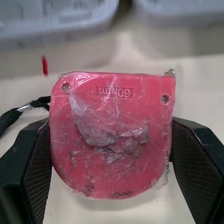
[INFO] the red tape measure at (112, 142) width: 5.4 centimeters
[INFO] the red tape measure at (112, 142) range from camera: 8.5 centimeters
